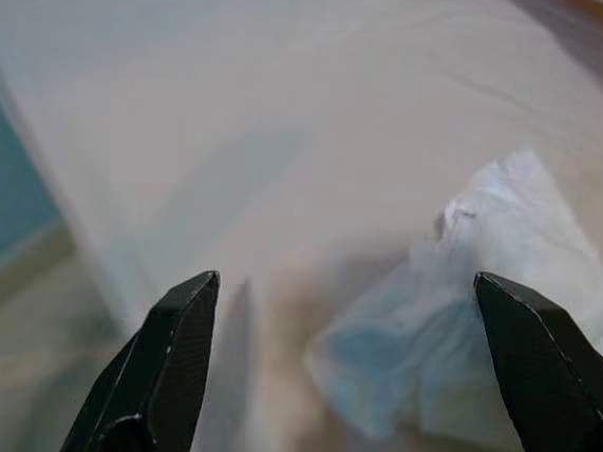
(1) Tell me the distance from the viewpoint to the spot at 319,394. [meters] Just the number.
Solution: 0.117
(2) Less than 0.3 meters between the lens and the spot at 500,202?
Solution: yes
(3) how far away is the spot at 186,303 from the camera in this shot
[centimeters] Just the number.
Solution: 8.7
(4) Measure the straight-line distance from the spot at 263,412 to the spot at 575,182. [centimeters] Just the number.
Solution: 12.8
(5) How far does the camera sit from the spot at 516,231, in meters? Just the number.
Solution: 0.119
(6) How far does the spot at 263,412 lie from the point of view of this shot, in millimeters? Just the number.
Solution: 122
